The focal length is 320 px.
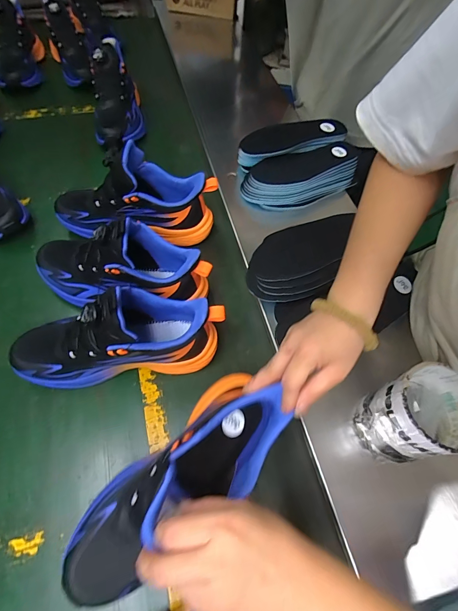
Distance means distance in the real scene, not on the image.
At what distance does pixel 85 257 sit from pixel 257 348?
0.906ft

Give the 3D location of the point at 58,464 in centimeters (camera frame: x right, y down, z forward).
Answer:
(-20.5, 19.1, 39.3)

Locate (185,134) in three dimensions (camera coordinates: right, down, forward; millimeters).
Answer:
(-96, -382, 697)

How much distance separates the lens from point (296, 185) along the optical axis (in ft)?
1.792

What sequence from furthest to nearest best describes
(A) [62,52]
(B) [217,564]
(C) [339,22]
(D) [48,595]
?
1. (A) [62,52]
2. (C) [339,22]
3. (D) [48,595]
4. (B) [217,564]

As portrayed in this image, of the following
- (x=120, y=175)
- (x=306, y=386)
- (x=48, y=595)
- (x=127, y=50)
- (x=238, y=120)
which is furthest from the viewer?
(x=238, y=120)

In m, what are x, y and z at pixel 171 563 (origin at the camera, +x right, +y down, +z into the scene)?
(-0.037, 0.164, 0.210)

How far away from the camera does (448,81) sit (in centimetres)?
21.1

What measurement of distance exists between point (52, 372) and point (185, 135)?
1.844 ft

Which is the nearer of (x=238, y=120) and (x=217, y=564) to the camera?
(x=217, y=564)

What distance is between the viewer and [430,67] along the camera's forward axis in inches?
8.64

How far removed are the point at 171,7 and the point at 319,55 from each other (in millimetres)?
623

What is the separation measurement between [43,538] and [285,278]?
417 millimetres

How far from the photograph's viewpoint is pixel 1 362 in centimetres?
45.1

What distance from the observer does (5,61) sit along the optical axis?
0.700 meters

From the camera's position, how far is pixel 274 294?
1.487ft

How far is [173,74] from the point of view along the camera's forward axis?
829 mm

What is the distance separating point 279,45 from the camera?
1.064 m

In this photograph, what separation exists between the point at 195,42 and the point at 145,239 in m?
0.898

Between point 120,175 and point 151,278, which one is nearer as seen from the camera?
point 151,278

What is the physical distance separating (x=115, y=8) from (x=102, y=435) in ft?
4.174

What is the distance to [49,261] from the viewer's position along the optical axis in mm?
466

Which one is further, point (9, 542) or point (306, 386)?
point (9, 542)
